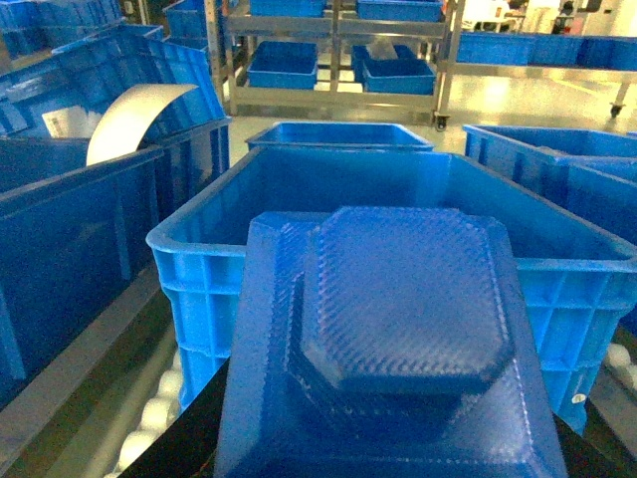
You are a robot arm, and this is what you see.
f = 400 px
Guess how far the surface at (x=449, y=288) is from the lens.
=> 6.5 cm
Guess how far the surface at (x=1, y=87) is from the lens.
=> 60.4 cm
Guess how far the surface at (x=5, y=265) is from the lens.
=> 32.1 cm
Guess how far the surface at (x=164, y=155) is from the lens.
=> 63.3 cm
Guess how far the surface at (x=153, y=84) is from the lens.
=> 60.5 cm
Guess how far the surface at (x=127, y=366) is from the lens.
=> 39.9 cm
